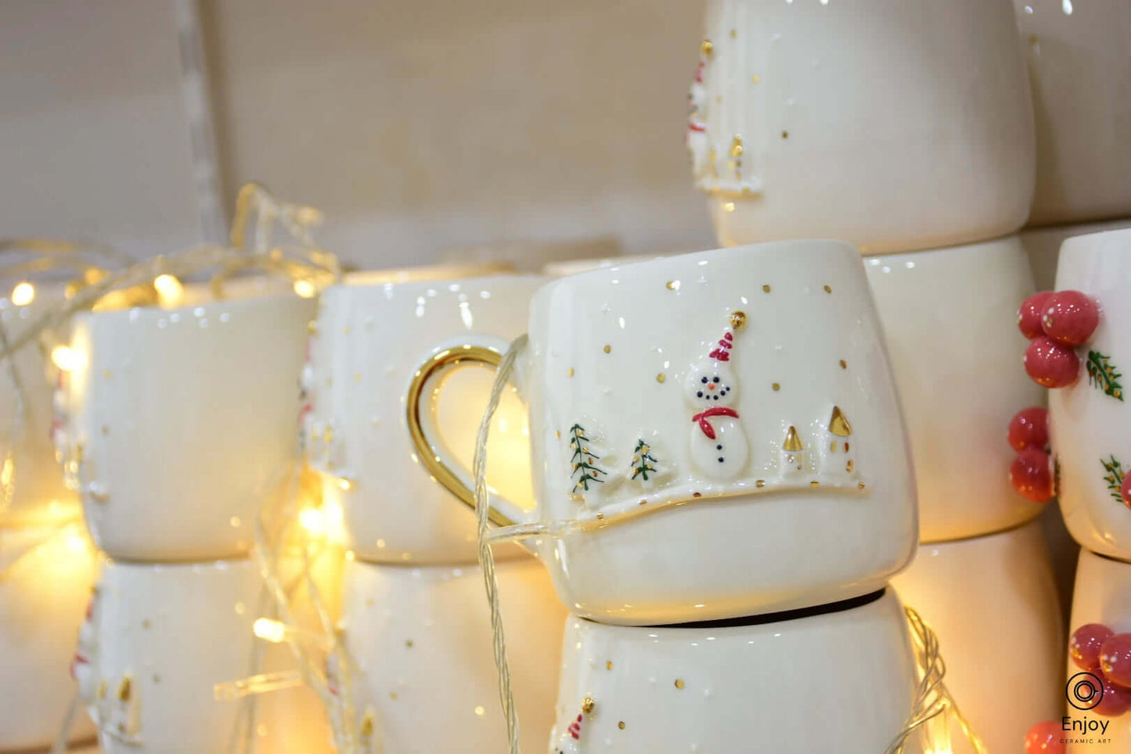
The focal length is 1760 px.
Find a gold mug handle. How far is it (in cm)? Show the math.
Location: (430, 428)
Edge pixels: (441, 347), (466, 505)
Size in pixels = √((466 - 441)² + (505 - 347)²) = 160 px
Actual size ≈ 4.4 cm
Depth = focal length × actual size / size in pixels = 1760 × 4.4 / 160 = 48.4 cm
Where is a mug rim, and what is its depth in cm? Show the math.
Location: (717, 254)
Edge pixels: (548, 286), (855, 245)
Size in pixels = √((855 - 548)² + (286 - 245)²) = 310 px
Actual size ≈ 7.5 cm
Depth = focal length × actual size / size in pixels = 1760 × 7.5 / 310 = 42.6 cm
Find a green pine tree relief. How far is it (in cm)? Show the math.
Location: (584, 461)
Edge pixels: (576, 424), (588, 490)
Size in pixels = √((588 - 576)² + (490 - 424)²) = 67 px
Actual size ≈ 1.6 cm
Depth = focal length × actual size / size in pixels = 1760 × 1.6 / 67 = 42.0 cm
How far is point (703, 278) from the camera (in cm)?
42.2
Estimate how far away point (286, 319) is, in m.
0.577
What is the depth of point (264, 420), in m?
0.568
